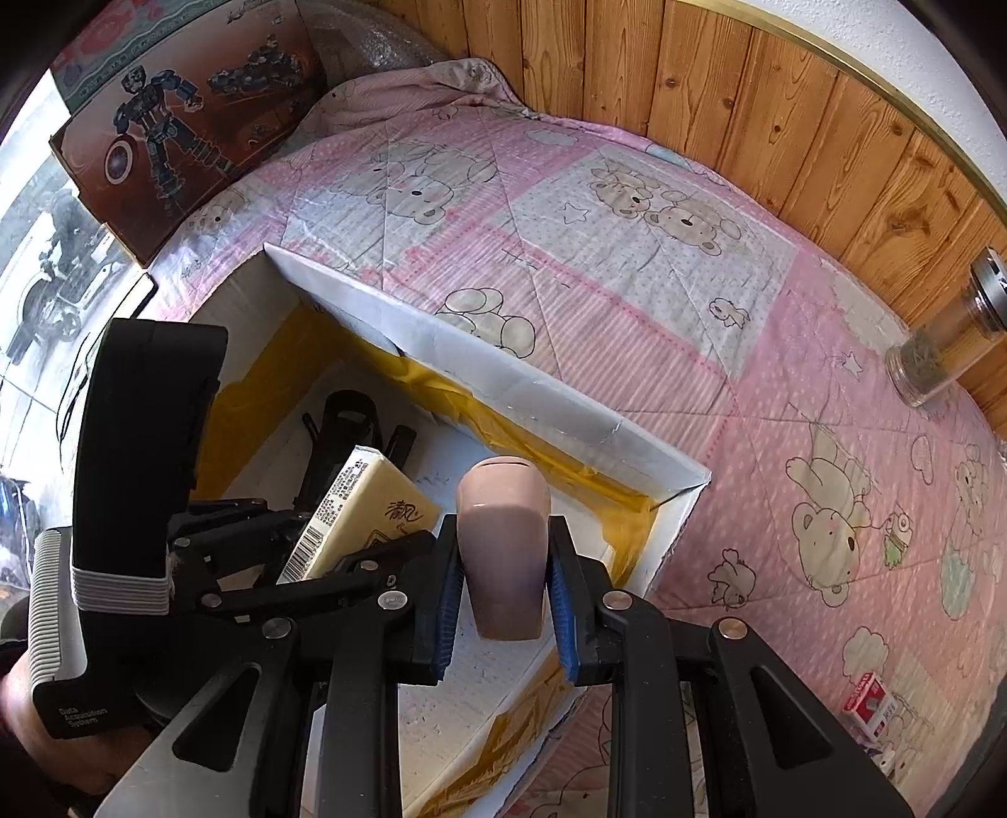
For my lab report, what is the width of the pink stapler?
2.3 cm.
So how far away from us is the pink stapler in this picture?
9.6 cm.
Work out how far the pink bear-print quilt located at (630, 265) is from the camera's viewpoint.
28.5 cm.
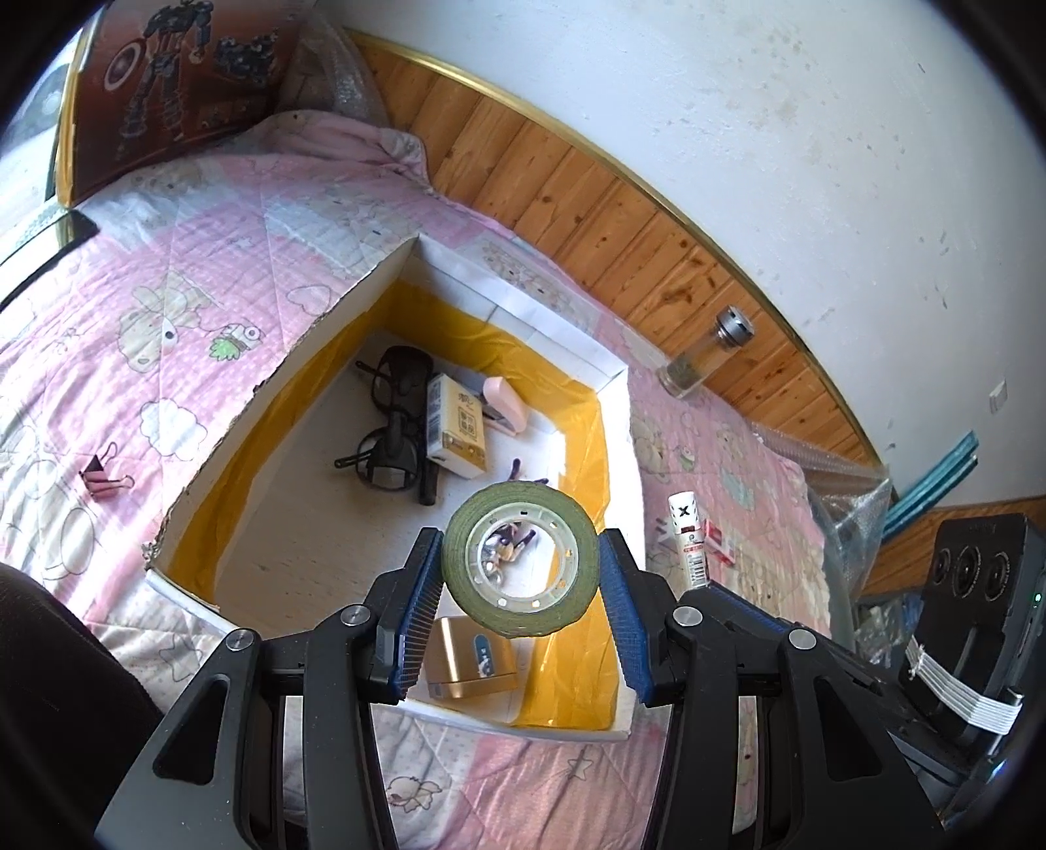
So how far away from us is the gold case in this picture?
21.0 cm.
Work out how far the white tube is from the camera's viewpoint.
14.0 cm.
